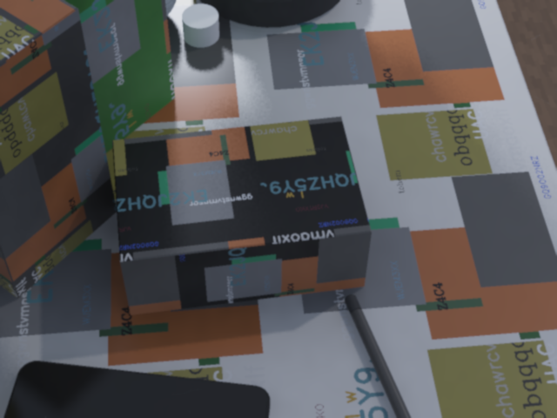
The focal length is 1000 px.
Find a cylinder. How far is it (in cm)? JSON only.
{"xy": [200, 25], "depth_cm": 81.3}
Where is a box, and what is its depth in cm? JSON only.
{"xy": [238, 215], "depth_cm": 63.8}
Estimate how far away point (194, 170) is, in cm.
66.1
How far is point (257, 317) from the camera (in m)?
0.67
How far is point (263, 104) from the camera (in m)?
0.79
